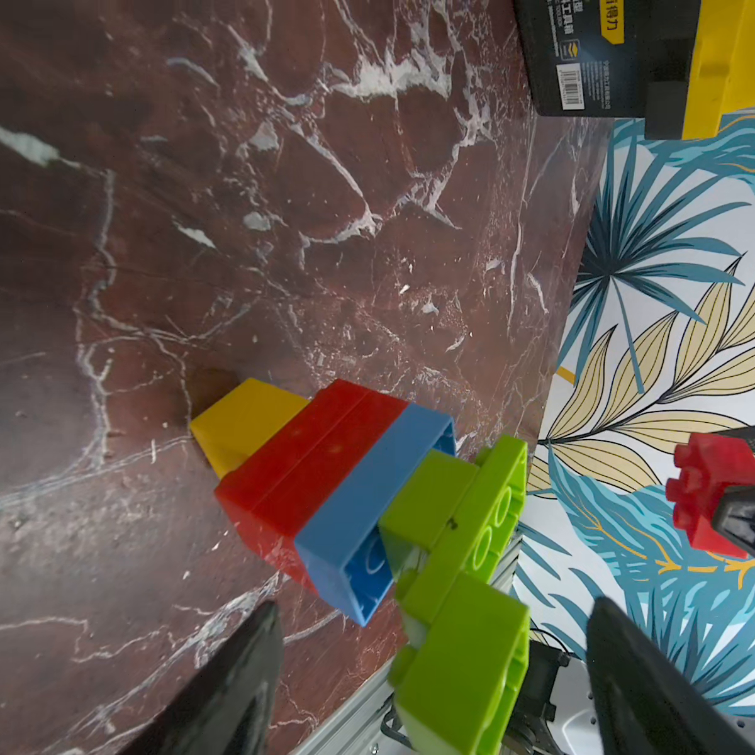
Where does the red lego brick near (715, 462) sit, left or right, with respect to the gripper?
That's right.

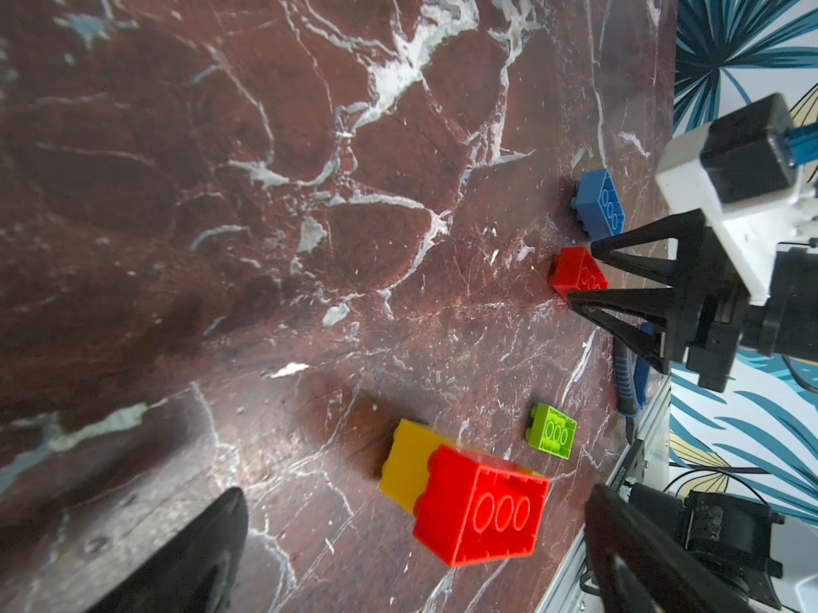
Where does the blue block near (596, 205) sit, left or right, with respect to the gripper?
That's right.

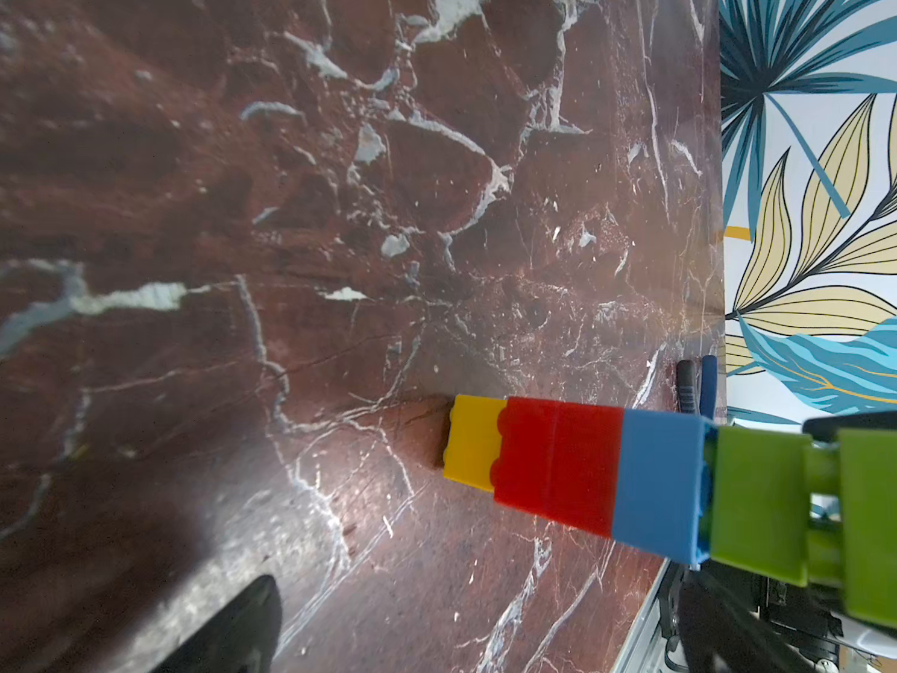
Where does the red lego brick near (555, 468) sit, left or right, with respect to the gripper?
That's right.

